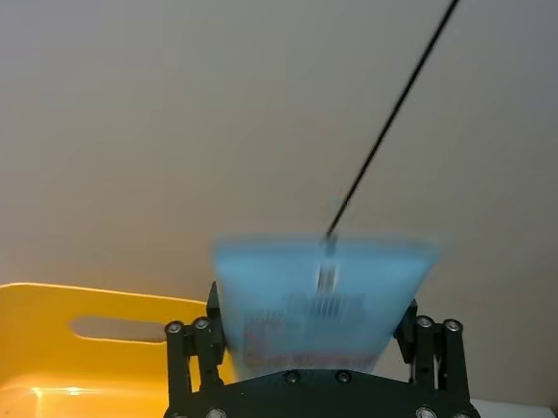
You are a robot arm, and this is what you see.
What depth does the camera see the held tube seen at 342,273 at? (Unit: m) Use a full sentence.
The range from the camera to the held tube seen at 342,273 is 0.122 m.
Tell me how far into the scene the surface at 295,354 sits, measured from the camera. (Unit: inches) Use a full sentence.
The estimated depth of the surface at 295,354 from the camera is 5.5 in.
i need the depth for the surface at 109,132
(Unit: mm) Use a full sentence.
The surface at 109,132 has a depth from the camera of 235 mm.
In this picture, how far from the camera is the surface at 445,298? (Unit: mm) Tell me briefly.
The surface at 445,298 is at a depth of 344 mm.
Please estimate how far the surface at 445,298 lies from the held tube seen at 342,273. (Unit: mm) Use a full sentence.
The 3D distance between the surface at 445,298 and the held tube seen at 342,273 comes to 267 mm.
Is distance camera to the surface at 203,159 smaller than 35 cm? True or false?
true
